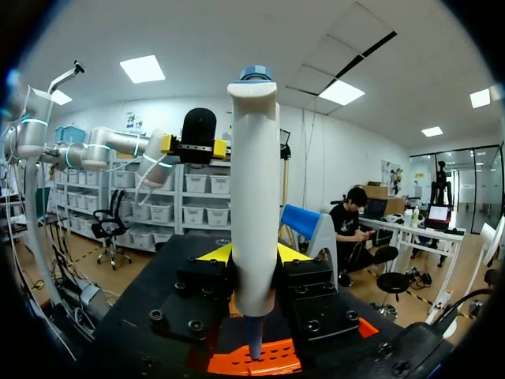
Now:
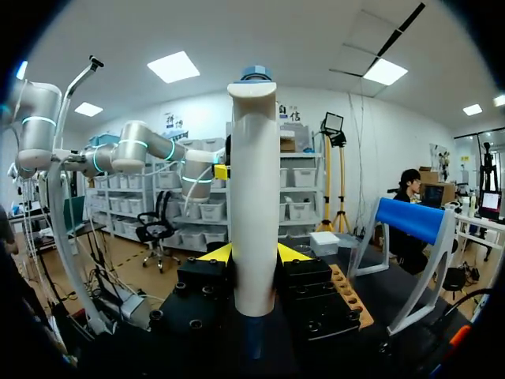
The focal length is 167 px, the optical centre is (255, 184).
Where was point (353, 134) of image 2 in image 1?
[301, 148]
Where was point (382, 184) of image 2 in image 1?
[326, 196]
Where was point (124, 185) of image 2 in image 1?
[82, 181]
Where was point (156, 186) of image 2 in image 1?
[112, 185]
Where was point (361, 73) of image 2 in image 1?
[317, 92]
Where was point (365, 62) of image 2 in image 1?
[322, 83]
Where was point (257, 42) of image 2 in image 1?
[221, 55]
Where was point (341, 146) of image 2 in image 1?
[286, 159]
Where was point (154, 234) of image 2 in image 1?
[107, 231]
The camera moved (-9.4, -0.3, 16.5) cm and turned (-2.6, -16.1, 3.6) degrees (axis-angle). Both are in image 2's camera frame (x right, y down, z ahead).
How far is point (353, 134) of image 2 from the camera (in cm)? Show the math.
Same point in image 1: (301, 148)
Lens distortion: too large to triangulate
Estimated depth ≈ 236.8 cm
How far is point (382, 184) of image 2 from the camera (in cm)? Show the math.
Same point in image 1: (326, 196)
Lens distortion: too large to triangulate
Estimated depth ≈ 234.9 cm
